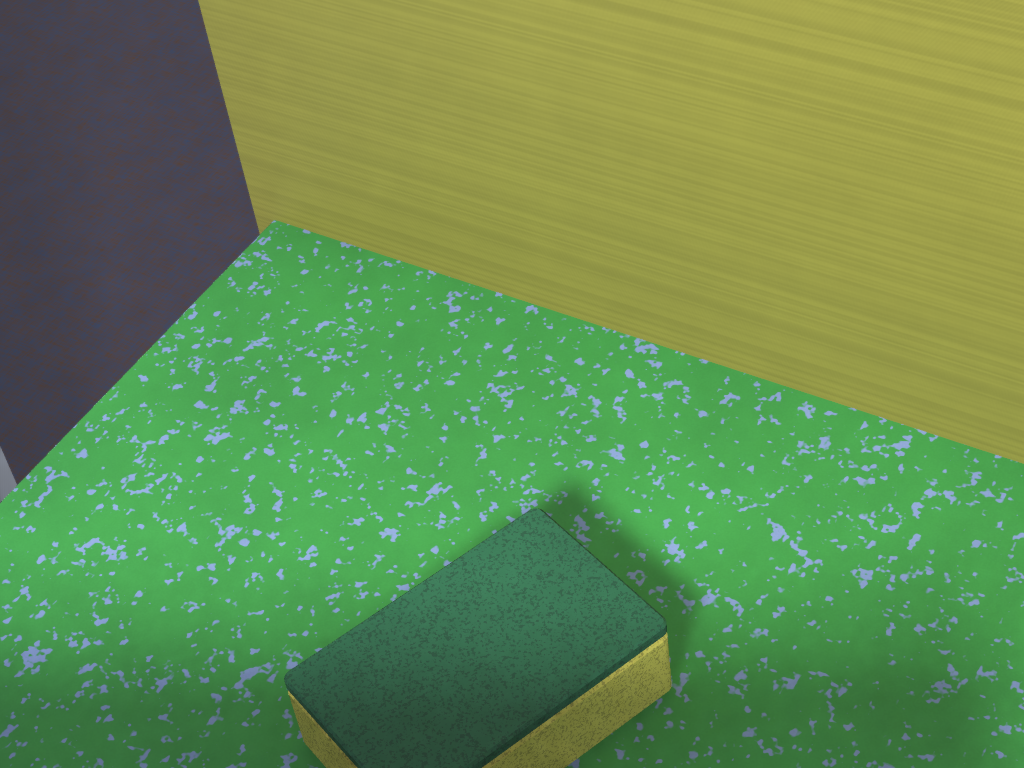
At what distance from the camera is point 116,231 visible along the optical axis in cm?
200.8

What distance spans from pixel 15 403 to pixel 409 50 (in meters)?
1.163

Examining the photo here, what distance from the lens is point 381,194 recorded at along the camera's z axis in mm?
844

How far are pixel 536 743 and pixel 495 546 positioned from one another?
0.079m

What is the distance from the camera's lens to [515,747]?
2.100 feet

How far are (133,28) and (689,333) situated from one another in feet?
5.303

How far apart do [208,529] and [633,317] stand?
0.198 m

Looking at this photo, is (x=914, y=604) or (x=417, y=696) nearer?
(x=417, y=696)

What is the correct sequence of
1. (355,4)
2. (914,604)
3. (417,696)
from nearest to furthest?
(417,696) → (914,604) → (355,4)

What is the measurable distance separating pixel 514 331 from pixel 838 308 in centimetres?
15.3

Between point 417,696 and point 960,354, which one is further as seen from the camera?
point 960,354

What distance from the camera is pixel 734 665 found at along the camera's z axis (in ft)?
2.272

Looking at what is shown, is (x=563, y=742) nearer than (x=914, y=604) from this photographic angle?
Yes

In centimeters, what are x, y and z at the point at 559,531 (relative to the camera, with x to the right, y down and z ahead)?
(1.7, 5.3, 69.4)

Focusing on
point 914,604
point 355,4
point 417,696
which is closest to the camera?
point 417,696

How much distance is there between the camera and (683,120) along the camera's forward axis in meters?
0.718

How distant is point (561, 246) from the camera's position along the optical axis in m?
0.804

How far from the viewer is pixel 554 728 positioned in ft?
2.129

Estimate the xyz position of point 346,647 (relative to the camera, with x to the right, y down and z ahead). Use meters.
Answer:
(-0.058, 0.092, 0.667)

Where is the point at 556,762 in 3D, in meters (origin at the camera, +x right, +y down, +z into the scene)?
(0.015, 0.131, 0.662)

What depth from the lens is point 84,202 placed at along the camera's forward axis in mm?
2048

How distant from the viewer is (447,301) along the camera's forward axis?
2.778 feet

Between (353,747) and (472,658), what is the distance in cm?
5.2
